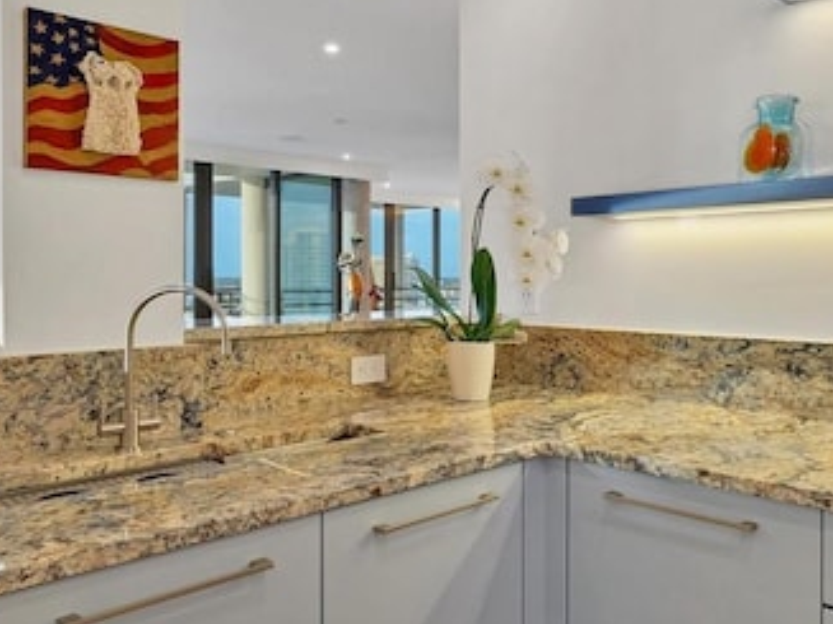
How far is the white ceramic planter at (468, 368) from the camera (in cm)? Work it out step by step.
Edge pixels: (471, 341), (471, 403)
True span ≈ 16.8 cm
Span in pixels = 403 − 341 = 62 px
Focal length ≈ 810 px
Distance = focal length × true span / span in pixels = 810 × 16.8 / 62 = 219.5 cm
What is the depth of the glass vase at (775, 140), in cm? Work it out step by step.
Edge pixels: (771, 94), (771, 177)
True span ≈ 19.6 cm
Span in pixels = 177 − 94 = 83 px
Distance = focal length × true span / span in pixels = 810 × 19.6 / 83 = 191.3 cm
